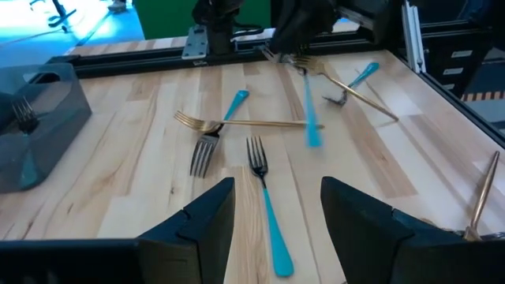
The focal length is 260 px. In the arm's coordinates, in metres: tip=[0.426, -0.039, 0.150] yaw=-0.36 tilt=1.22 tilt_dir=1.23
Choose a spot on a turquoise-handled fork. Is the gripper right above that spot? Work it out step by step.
Turquoise-handled fork: at (312, 111)
Spot straight below the gripper: below the image
Error right in the image ≈ 0.072 m
Error up in the image ≈ 0.269 m
Image right, in the arm's axes = (cos(yaw), sin(yaw)) = (cos(-0.36), sin(-0.36)) = (0.936, -0.352)
Image up, in the arm's axes = (-sin(yaw), cos(yaw)) = (0.352, 0.936)
Move = error right × image right + error up × image up = 0.072 × (0.936, -0.352) + 0.269 × (0.352, 0.936) = (0.162, 0.226) m
Goal = tip + move = (0.426, -0.039) + (0.162, 0.226) = (0.588, 0.187) m
Distance to move = √(0.162² + 0.226²) = 0.278 m
Lined up (within 0.02 m)? 0.278 ≥ 0.02, so no
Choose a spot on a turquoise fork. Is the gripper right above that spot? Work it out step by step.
Turquoise fork: at (266, 198)
Spot straight below the gripper: below the image
Error right in the image ≈ -0.005 m
Error up in the image ≈ 0.109 m
Image right, in the arm's axes = (cos(yaw), sin(yaw)) = (cos(-0.36), sin(-0.36)) = (0.936, -0.352)
Image up, in the arm's axes = (-sin(yaw), cos(yaw)) = (0.352, 0.936)
Move = error right × image right + error up × image up = -0.005 × (0.936, -0.352) + 0.109 × (0.352, 0.936) = (0.034, 0.104) m
Goal = tip + move = (0.426, -0.039) + (0.034, 0.104) = (0.460, 0.065) m
Distance to move = √(0.034² + 0.104²) = 0.109 m
Lined up (within 0.02 m)? 0.109 ≥ 0.02, so no
